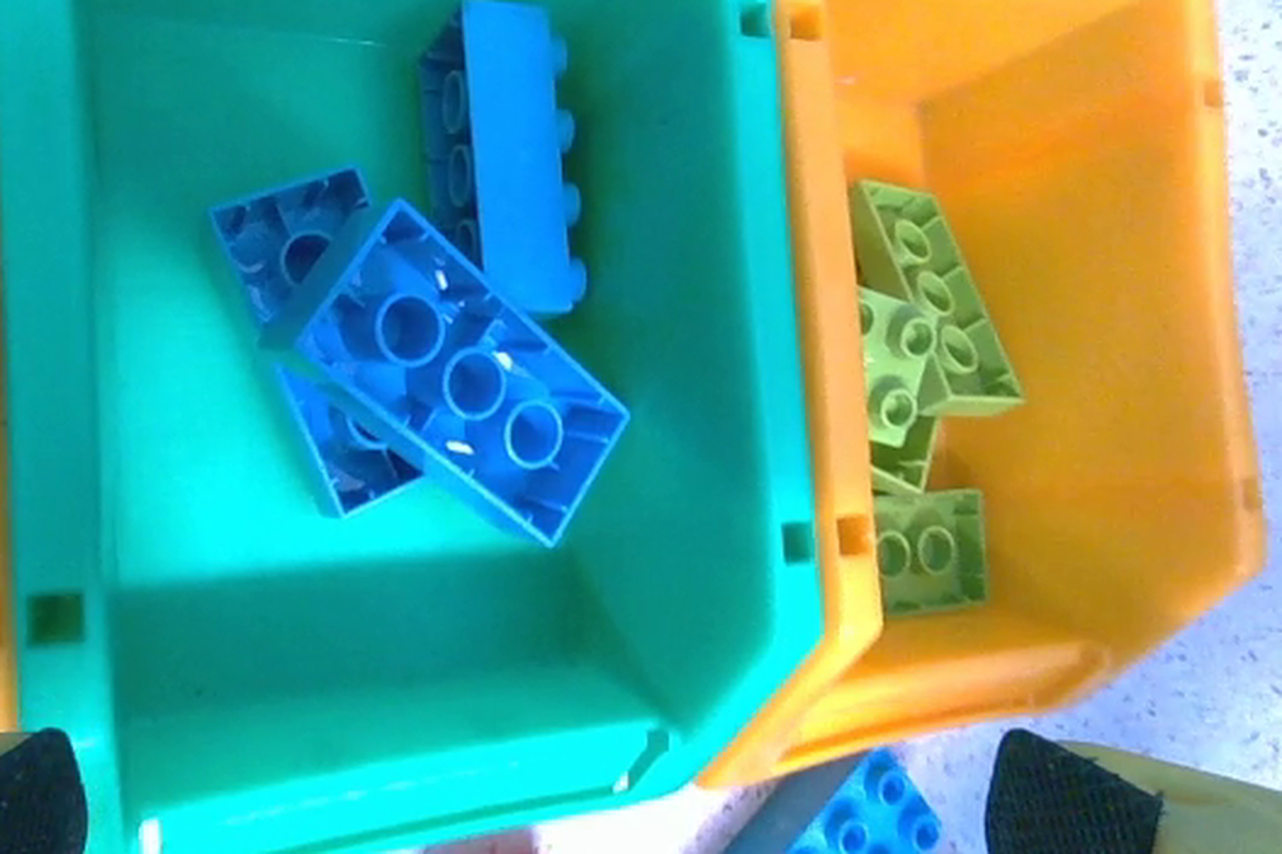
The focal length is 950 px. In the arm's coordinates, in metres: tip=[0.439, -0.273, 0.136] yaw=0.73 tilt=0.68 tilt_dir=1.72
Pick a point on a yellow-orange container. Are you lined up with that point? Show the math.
Yellow-orange container: at (1120, 173)
Where the gripper would land, going straight down: (315, 641)
Gap right in the picture ≈ 0.171 m
Gap up in the picture ≈ 0.106 m
Picture right, in the arm's axes = (cos(yaw), sin(yaw)) = (cos(0.73), sin(0.73)) = (0.745, 0.667)
Picture up, in the arm's axes = (-sin(yaw), cos(yaw)) = (-0.667, 0.745)
Move = gap right * picture right + gap up * picture up = 0.171 * (0.745, 0.667) + 0.106 * (-0.667, 0.745) = (0.057, 0.193) m
New position = tip + move = (0.439, -0.273) + (0.057, 0.193) = (0.496, -0.080) m
Length of the move = sqrt(0.057^2 + 0.193^2) = 0.201 m
Lined up (within 0.02 m)? 0.201 >= 0.02, so no
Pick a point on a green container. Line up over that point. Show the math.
Green container: at (42, 295)
Where the gripper would land, going straight down: (315, 641)
Gap right in the picture ≈ -0.048 m
Gap up in the picture ≈ 0.054 m
Picture right, in the arm's axes = (cos(yaw), sin(yaw)) = (cos(0.73), sin(0.73)) = (0.745, 0.667)
Picture up, in the arm's axes = (-sin(yaw), cos(yaw)) = (-0.667, 0.745)
Move = gap right * picture right + gap up * picture up = -0.048 * (0.745, 0.667) + 0.054 * (-0.667, 0.745) = (-0.072, 0.008) m
New position = tip + move = (0.439, -0.273) + (-0.072, 0.008) = (0.367, -0.265) m
Length of the move = sqrt((-0.072)^2 + 0.008^2) = 0.072 m
Lined up to begin with (within 0.02 m)? 0.072 >= 0.02, so no
